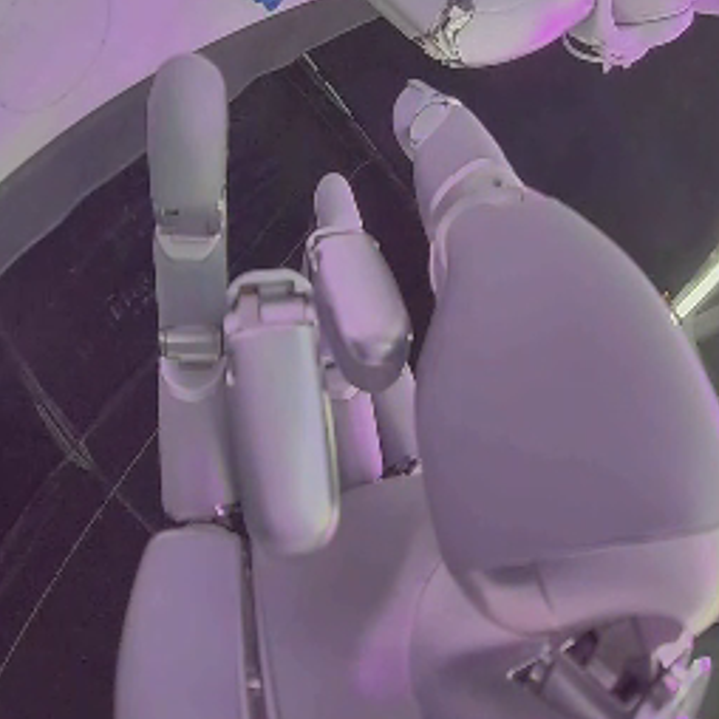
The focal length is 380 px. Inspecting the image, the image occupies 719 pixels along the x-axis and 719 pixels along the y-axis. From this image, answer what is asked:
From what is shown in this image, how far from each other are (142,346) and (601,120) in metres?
1.106

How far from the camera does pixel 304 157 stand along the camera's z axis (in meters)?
0.855

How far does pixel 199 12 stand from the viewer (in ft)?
0.629

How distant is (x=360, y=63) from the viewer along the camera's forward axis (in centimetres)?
80.4

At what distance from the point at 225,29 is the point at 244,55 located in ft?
0.196

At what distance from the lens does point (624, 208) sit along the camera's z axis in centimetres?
81.9

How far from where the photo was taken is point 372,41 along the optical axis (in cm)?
76.7

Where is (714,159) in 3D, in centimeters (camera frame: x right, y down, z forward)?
(99.8, -40.7, 69.2)

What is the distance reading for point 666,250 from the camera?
84.0 centimetres

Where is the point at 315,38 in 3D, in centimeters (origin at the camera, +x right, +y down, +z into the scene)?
(-6.3, -28.3, 36.7)

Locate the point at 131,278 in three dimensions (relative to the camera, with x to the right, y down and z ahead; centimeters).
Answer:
(-44.1, -9.9, 67.5)

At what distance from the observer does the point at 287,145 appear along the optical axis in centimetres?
83.6

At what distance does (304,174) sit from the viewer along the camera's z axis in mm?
854

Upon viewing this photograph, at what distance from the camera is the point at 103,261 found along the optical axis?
2.121 feet
